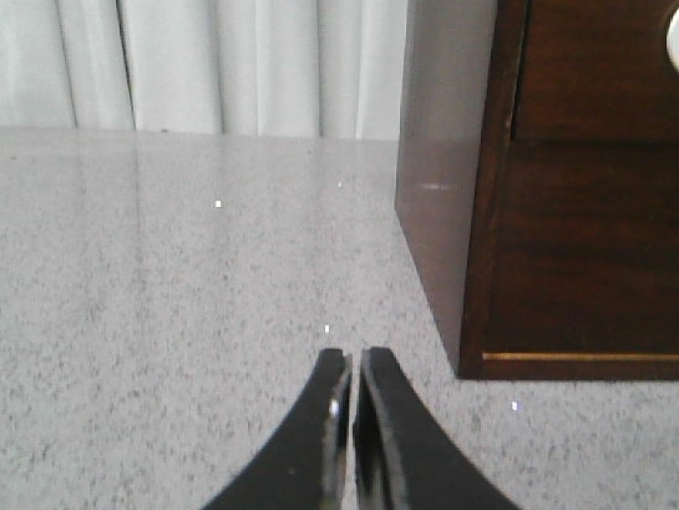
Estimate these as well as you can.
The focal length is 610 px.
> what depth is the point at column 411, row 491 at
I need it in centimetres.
7.1 centimetres
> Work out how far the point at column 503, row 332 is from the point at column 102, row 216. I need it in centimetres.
33.6 centimetres
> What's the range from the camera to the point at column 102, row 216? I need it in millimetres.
487 millimetres
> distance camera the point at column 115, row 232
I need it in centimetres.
45.6 centimetres
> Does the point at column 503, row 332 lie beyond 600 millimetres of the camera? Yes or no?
no
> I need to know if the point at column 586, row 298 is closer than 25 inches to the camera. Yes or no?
yes
